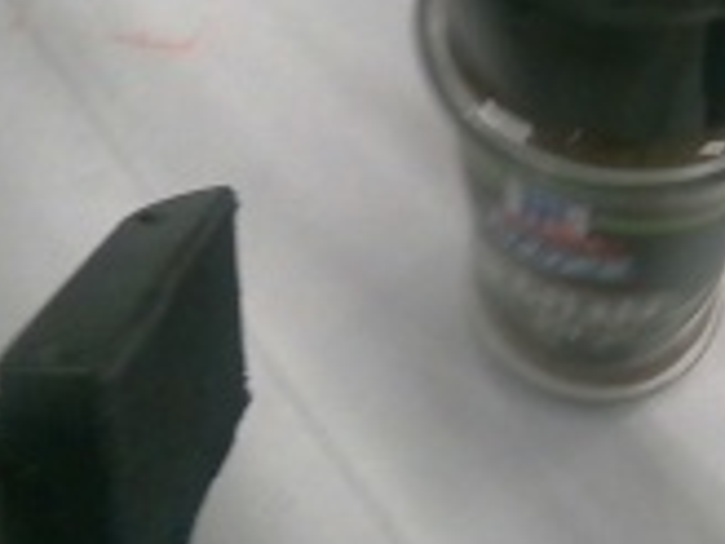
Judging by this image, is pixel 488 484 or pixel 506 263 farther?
pixel 488 484

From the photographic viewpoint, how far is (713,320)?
15.0cm

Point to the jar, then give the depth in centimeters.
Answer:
(621, 218), 9.6 centimeters

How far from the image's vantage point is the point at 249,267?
0.578ft

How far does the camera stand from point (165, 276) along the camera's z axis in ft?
0.277

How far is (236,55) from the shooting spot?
0.643 ft

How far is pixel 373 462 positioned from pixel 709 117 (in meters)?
0.092

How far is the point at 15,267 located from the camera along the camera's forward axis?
0.184 meters

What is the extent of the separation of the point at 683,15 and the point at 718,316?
0.096 metres

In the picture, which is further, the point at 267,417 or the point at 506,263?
the point at 267,417

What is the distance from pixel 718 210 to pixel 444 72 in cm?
3.2

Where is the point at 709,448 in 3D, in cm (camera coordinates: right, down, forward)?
(5.5, 2.8, 14.9)

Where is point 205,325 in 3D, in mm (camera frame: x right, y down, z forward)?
(-14, 5, 92)

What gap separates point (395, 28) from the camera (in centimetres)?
19.2

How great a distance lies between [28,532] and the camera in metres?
0.075

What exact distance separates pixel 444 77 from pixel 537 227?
0.021 meters

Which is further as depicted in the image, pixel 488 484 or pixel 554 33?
pixel 488 484

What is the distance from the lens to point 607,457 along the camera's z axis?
0.151 m
